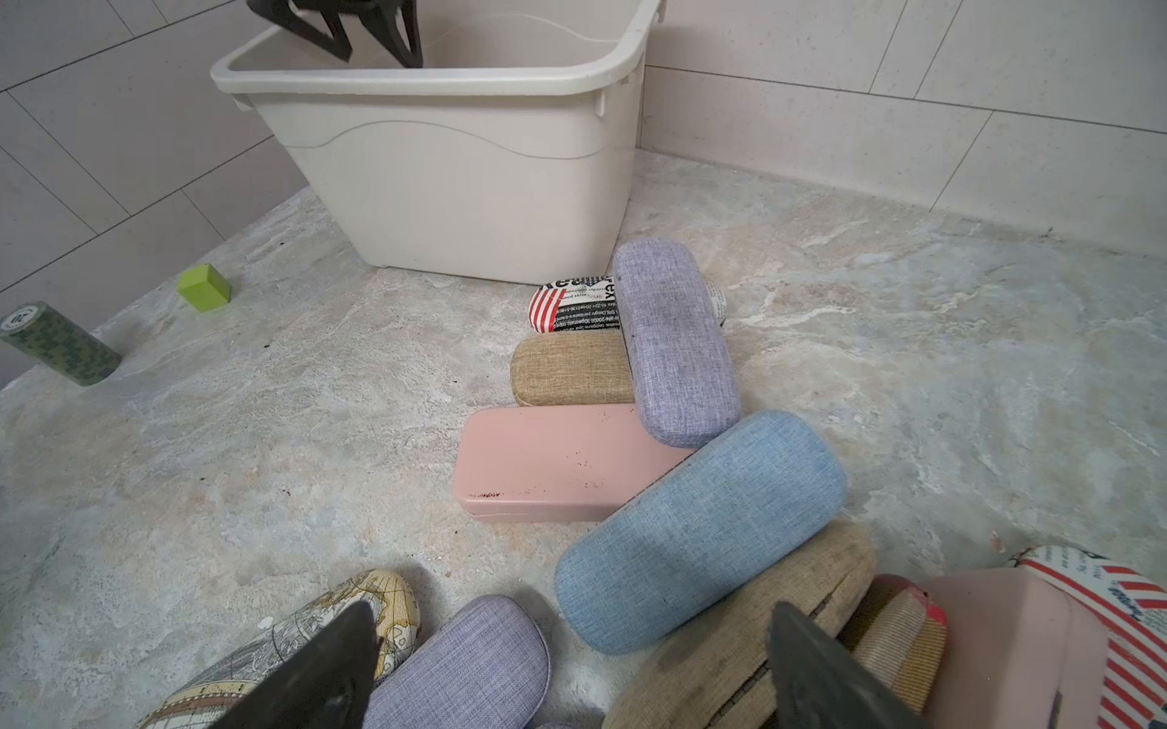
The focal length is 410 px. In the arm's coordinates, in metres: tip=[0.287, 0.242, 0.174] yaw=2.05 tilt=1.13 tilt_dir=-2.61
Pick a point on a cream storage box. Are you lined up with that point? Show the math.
Cream storage box: pixel (442, 177)
Going straight down, the gripper lands at: (601, 686)
Gap right in the image: about -0.103 m
Gap up in the image: about 0.294 m
Image right, in the arm's axes = (cos(yaw), sin(yaw)) = (cos(2.05), sin(2.05)) = (-0.461, 0.887)
Image up, in the arm's axes = (-sin(yaw), cos(yaw)) = (-0.887, -0.461)
Move = gap right * image right + gap up * image up = -0.103 * (-0.461, 0.887) + 0.294 * (-0.887, -0.461) = (-0.213, -0.227) m
Goal = tip + move = (0.287, 0.242) + (-0.213, -0.227) = (0.074, 0.015) m
Distance to move = sqrt((-0.213)^2 + (-0.227)^2) = 0.311 m
Lined up (within 0.02 m)? 0.311 >= 0.02, so no
